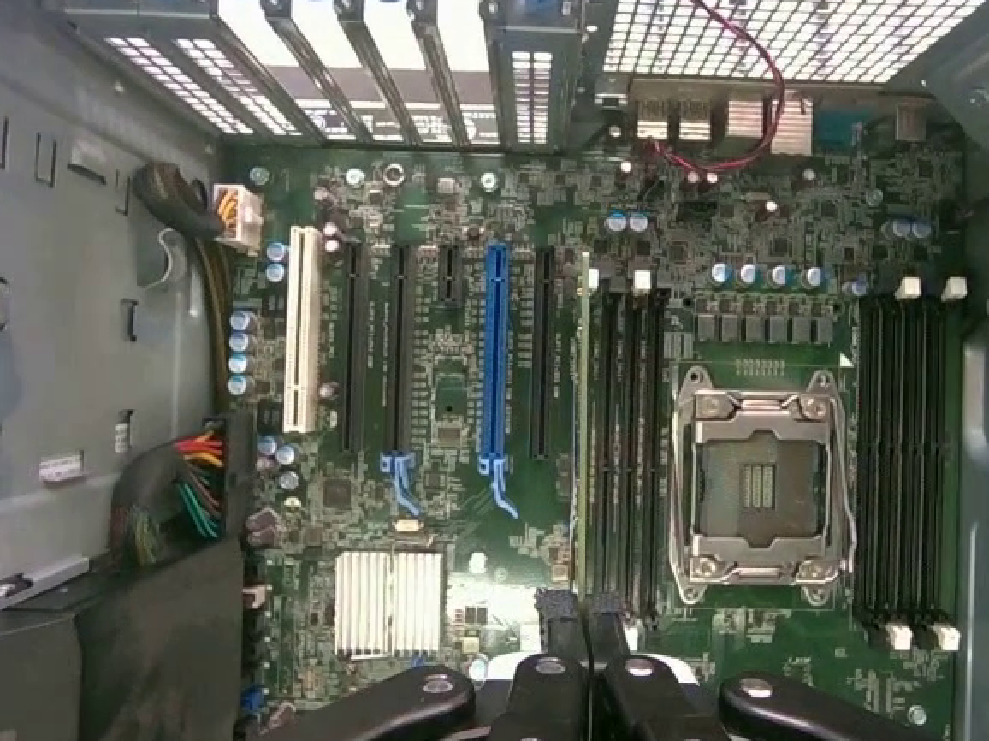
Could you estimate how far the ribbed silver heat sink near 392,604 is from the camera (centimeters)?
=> Close to 28.4 centimeters.
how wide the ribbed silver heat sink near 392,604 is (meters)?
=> Looks like 0.045 meters.
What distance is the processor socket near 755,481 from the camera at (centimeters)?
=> Estimated at 29.6 centimeters.
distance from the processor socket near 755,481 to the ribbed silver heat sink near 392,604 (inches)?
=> Straight line: 6.5 inches.
